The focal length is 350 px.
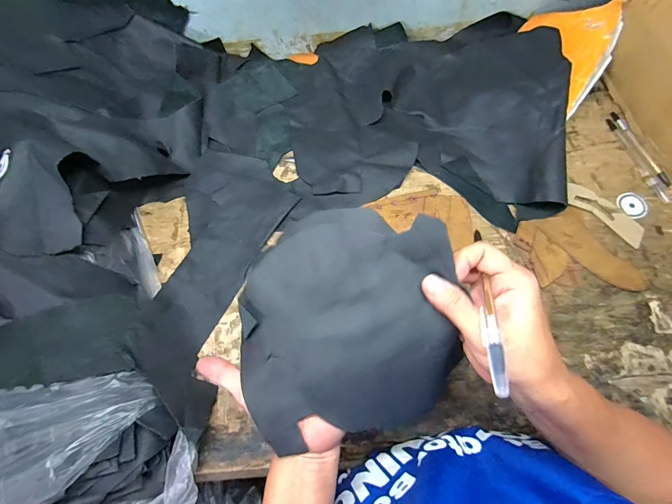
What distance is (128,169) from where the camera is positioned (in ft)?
1.465

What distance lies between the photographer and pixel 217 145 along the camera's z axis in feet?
1.750

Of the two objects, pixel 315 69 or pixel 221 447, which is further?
pixel 315 69

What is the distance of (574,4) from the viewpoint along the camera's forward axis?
0.567 metres

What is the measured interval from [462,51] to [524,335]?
516mm

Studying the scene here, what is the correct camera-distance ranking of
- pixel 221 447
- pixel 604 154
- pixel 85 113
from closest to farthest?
pixel 221 447 < pixel 85 113 < pixel 604 154

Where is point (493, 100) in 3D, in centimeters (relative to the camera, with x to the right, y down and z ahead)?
(23.0, -22.0, 51.0)

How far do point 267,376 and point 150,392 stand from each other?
17.7 cm

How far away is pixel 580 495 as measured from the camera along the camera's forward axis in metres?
0.220

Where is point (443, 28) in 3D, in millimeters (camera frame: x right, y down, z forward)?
(181, -378, 591)

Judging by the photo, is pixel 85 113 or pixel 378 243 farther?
pixel 85 113

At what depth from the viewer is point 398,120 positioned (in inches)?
21.47

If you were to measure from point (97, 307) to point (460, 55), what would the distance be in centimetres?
62.0

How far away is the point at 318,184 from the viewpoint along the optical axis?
1.666 ft

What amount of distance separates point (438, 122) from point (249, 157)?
0.964ft

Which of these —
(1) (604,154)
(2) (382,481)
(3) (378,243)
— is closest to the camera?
(3) (378,243)

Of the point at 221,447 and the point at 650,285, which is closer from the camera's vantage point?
the point at 221,447

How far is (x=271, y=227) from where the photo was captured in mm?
495

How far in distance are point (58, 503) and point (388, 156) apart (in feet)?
1.750

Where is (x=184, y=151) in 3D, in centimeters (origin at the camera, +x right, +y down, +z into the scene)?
(-22.4, -14.9, 51.5)

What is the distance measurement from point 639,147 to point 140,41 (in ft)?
2.493

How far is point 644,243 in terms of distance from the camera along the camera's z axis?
0.468 metres

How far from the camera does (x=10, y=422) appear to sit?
1.055ft
